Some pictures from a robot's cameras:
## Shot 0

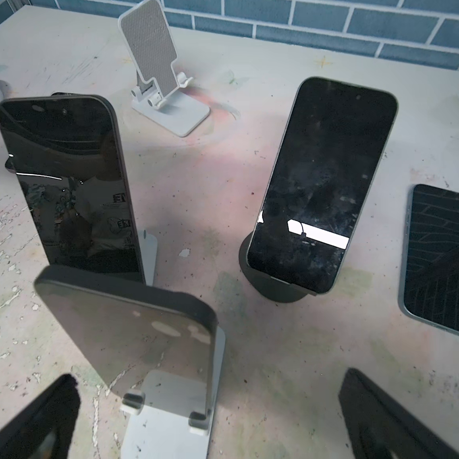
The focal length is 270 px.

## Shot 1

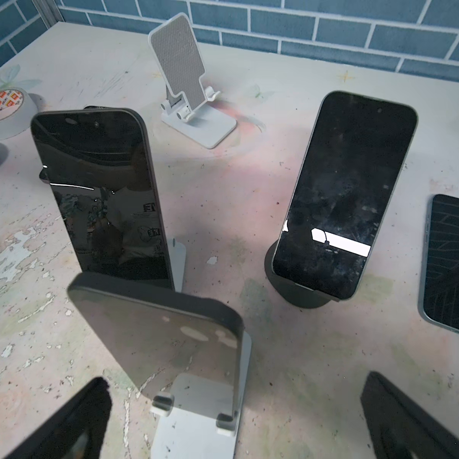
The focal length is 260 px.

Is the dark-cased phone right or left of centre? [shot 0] right
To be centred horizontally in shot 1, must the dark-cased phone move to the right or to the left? left
